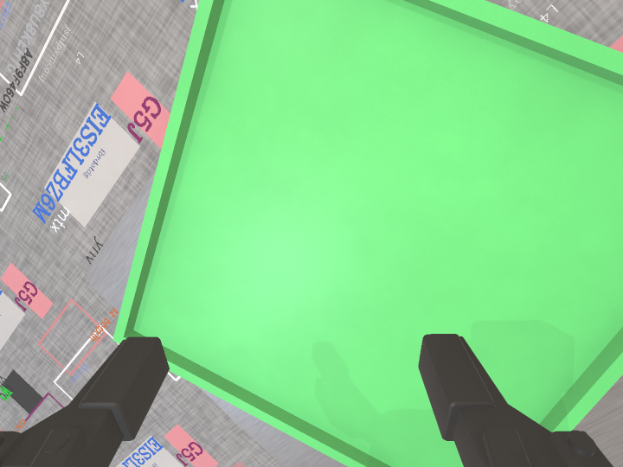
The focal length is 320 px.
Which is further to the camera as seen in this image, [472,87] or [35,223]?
[35,223]

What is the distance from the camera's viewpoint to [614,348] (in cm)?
17.4

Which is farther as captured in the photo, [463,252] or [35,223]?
[35,223]

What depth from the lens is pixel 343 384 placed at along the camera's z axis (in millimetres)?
220

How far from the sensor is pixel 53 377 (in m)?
0.285

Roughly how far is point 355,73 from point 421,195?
0.075 metres

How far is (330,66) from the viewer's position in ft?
0.572

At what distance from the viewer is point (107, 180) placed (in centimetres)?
22.6

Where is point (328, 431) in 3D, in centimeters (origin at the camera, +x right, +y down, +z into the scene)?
(1.2, 14.2, 23.2)

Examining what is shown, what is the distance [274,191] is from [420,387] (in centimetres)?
15.6

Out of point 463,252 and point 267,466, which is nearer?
point 463,252

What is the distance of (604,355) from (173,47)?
0.992ft

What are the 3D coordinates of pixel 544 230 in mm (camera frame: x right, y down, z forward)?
(124, -2, 172)

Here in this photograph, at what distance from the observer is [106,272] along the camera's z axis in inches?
9.56

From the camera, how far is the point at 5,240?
0.259m

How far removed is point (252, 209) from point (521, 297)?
0.165m

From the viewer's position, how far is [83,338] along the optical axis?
0.875 feet
